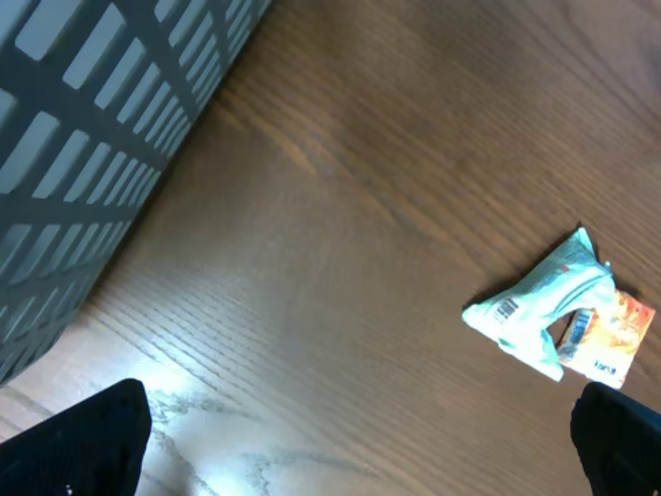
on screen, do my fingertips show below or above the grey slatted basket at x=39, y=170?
Below.
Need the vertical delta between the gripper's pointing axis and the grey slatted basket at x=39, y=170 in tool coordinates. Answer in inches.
up 1.2
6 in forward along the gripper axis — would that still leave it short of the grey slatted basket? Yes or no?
No.
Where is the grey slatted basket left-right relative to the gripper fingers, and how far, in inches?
left 4.1
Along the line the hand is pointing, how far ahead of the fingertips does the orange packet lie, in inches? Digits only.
8.8
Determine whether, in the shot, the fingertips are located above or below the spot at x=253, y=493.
Above.
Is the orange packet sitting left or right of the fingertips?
right
